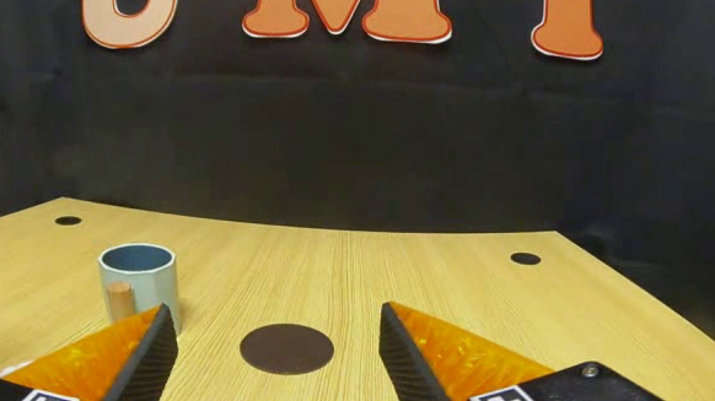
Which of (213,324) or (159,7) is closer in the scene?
(213,324)

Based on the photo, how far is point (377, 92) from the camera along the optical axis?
0.649 m

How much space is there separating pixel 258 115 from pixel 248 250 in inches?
10.74

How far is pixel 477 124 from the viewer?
2.178ft

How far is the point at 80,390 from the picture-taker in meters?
0.074

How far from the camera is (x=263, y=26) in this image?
0.607 meters

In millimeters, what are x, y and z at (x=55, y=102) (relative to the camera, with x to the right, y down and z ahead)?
(-691, -239, 687)

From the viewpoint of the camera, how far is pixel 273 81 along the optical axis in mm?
647

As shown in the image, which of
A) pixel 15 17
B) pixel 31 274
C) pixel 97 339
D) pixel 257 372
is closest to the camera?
pixel 97 339

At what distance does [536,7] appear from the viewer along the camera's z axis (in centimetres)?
57.2

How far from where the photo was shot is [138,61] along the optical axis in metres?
0.643

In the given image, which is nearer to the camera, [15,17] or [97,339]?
[97,339]

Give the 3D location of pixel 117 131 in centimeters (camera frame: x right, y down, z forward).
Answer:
(-50.0, -15.3, 70.2)

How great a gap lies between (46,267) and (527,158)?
839mm

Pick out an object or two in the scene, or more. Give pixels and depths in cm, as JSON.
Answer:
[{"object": "dark round coaster", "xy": [285, 347], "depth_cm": 40.4}, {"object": "cup", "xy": [138, 282], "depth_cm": 33.6}]

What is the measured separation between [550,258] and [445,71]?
0.416 meters

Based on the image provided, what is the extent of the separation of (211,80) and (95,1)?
365 mm

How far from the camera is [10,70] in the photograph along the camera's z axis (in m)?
0.604
